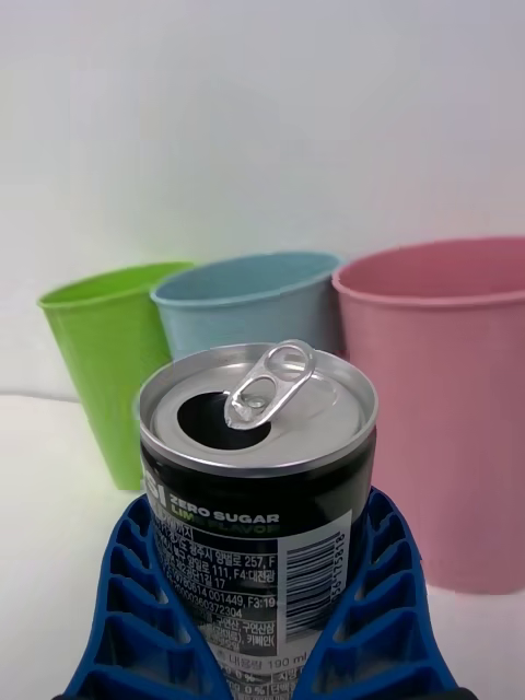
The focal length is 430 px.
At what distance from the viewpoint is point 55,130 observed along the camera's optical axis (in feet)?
1.635

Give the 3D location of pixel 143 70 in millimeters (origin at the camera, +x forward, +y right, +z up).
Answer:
(422, -113, 281)

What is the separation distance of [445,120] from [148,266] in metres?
0.343

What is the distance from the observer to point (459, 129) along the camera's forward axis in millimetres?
327

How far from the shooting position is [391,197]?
0.371 m

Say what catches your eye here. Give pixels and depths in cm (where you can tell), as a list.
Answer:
- lime green bin (105, 350): 39.6 cm
- pink bin (450, 405): 24.8 cm
- aluminum can (259, 481)
- light blue bin (257, 301): 29.3 cm

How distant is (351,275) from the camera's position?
1.085 feet

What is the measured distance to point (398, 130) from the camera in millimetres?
347

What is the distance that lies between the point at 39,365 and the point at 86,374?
0.372 meters

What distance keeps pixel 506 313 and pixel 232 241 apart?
30.6cm

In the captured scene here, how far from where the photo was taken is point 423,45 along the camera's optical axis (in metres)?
0.317

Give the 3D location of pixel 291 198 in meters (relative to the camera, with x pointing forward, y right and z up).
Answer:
(0.412, 0.032, 0.149)

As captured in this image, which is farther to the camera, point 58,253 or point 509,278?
point 58,253

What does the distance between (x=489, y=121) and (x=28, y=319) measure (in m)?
0.661

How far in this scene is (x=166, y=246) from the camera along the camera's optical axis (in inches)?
19.77

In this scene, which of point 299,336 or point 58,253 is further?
point 58,253

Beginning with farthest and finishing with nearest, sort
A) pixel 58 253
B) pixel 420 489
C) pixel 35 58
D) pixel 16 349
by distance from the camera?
pixel 16 349 > pixel 58 253 > pixel 35 58 > pixel 420 489

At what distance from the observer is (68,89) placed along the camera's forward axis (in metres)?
0.467
